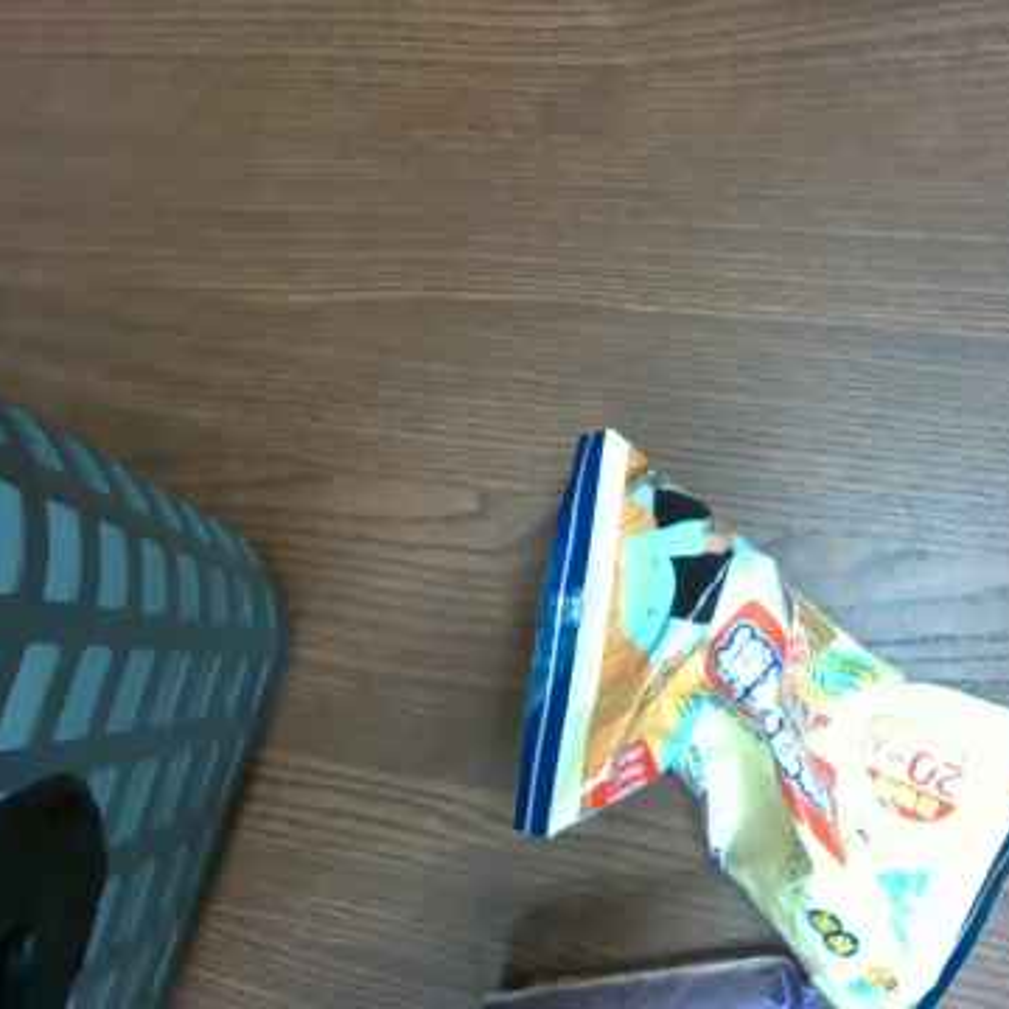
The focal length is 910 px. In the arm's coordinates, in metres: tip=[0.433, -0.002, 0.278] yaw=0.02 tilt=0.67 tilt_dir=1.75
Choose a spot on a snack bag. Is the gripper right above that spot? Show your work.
Snack bag: at (884, 786)
Where the gripper would land: (638, 740)
Error right in the image ≈ 0.084 m
Error up in the image ≈ -0.017 m
Image right, in the arm's axes = (cos(yaw), sin(yaw)) = (cos(0.02), sin(0.02)) = (1.000, 0.020)
Image up, in the arm's axes = (-sin(yaw), cos(yaw)) = (-0.020, 1.000)
Move = error right · image right + error up · image up = 0.084 · (1.000, 0.020) + (-0.017) · (-0.020, 1.000) = (0.084, -0.015) m
Target = tip + move = (0.433, -0.002) + (0.084, -0.015) = (0.517, -0.017) m
Distance to move = √(0.084² + (-0.015)²) = 0.085 m
Lined up (within 0.02 m)? 0.085 ≥ 0.02, so no
